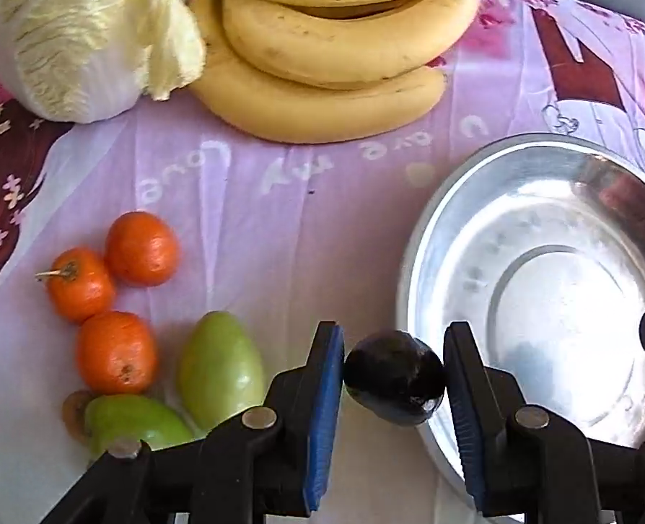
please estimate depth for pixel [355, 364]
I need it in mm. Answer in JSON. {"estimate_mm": 116}
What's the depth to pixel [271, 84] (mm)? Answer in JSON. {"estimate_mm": 217}
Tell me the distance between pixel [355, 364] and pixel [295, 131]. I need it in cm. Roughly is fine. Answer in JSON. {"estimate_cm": 15}
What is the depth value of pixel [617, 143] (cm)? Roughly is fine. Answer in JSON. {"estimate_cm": 28}
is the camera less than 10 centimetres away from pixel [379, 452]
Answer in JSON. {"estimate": false}
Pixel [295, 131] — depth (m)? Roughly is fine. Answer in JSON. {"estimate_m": 0.23}
